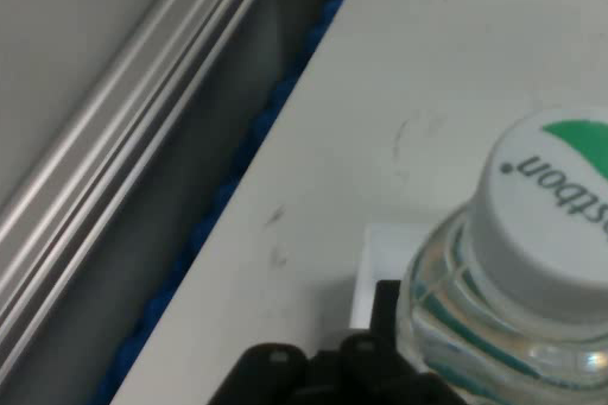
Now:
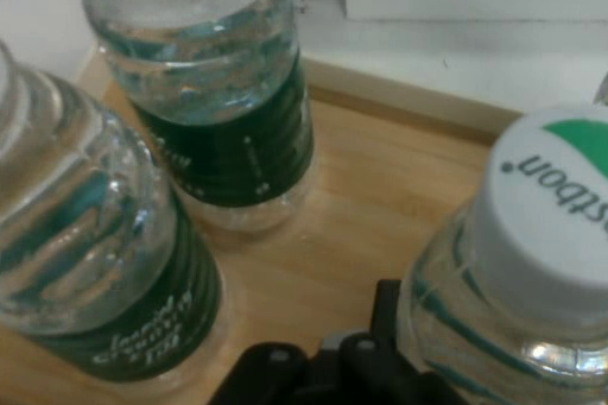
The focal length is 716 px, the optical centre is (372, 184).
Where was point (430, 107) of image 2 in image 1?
out of view
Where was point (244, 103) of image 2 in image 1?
out of view
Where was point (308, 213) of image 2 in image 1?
out of view
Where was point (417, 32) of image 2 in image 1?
out of view
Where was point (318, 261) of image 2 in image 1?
out of view
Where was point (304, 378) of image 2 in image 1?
on the gripper
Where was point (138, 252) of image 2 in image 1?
out of view
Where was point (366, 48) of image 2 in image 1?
out of view
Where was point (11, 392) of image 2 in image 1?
out of view
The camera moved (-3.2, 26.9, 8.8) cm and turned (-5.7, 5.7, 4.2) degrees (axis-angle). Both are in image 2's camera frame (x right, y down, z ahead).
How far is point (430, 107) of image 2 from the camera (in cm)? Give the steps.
Match in image 1: out of view, so can't triangulate
Depth by eye ≈ 32.8 cm
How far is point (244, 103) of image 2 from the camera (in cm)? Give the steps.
Match in image 1: out of view, so can't triangulate
Depth by eye ≈ 21.4 cm
